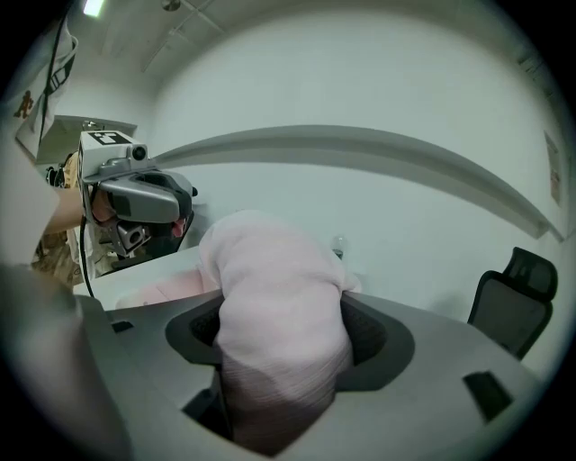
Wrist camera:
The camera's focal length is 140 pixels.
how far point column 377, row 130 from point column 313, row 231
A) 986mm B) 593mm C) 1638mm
B) 593mm
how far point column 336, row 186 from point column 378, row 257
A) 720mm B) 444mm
B) 444mm
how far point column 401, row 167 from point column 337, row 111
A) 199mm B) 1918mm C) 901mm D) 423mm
D) 423mm
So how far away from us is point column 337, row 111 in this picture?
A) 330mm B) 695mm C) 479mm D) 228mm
C) 479mm
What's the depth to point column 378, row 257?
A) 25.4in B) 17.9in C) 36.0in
A) 25.4in
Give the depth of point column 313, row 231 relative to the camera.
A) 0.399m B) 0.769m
B) 0.769m
